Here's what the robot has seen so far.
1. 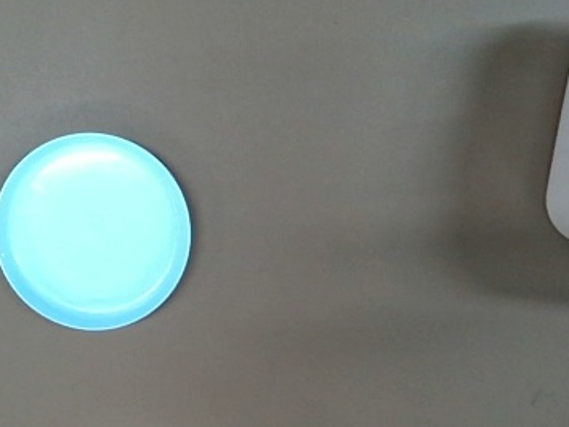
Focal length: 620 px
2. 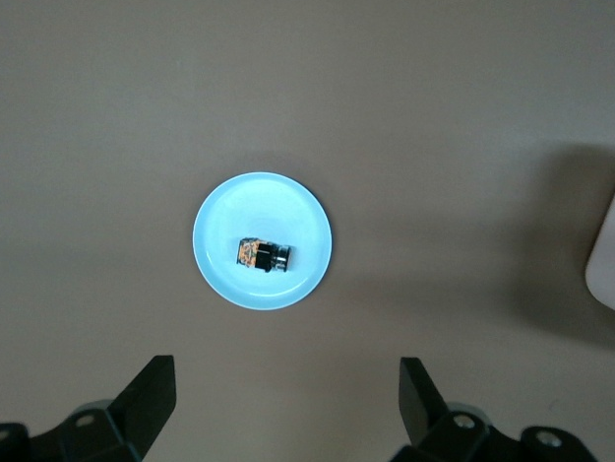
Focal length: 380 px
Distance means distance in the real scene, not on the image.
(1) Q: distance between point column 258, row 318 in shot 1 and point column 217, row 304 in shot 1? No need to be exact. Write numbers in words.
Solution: four centimetres
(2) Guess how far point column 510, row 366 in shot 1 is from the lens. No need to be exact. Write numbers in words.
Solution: sixty-four centimetres
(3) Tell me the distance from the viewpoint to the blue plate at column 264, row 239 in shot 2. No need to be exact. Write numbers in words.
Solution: fifty-two centimetres
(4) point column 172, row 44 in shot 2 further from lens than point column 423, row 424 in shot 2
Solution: yes
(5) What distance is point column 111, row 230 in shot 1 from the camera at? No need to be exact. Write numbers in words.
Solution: fifty-eight centimetres
